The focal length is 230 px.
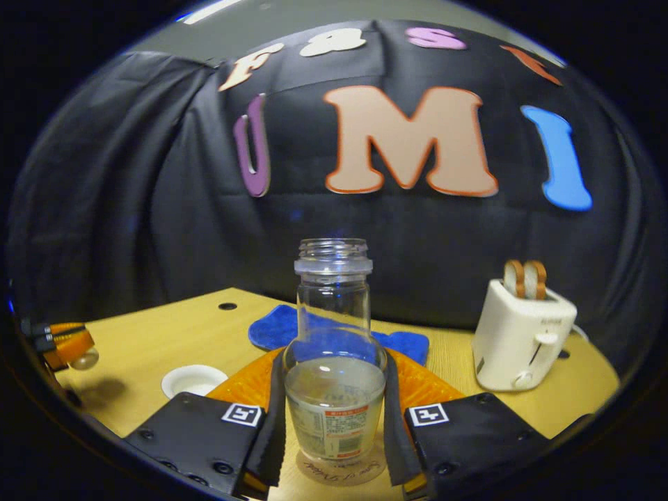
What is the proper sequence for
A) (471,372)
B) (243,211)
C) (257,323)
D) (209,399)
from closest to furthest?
(209,399) → (471,372) → (257,323) → (243,211)

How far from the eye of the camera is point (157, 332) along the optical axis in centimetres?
39.4

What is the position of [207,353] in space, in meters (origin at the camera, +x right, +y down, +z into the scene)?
(-0.252, 0.226, 0.344)

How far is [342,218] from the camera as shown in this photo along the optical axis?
0.540 m

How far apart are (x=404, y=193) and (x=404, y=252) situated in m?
0.154

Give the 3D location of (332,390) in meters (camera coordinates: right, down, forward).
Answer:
(-0.001, 0.083, 0.095)

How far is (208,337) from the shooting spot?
1.347 feet

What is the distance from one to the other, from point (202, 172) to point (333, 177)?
0.601 m

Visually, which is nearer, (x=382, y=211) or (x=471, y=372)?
(x=471, y=372)

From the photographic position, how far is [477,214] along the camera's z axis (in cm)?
41.1

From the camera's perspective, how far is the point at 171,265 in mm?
855

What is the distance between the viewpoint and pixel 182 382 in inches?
7.72

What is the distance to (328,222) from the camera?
0.558 meters

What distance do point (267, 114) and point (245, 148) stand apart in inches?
5.62

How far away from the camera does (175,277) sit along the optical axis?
863 mm

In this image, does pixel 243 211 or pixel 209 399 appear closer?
pixel 209 399

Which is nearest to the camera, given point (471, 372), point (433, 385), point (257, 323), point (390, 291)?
point (433, 385)

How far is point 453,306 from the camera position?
0.475 meters

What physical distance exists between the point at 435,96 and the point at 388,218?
0.390m

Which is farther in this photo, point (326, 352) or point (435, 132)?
point (435, 132)

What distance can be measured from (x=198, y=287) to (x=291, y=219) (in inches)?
25.06

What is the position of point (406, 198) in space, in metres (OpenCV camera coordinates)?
(0.162, -0.133, 0.470)

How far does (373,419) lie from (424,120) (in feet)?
1.950
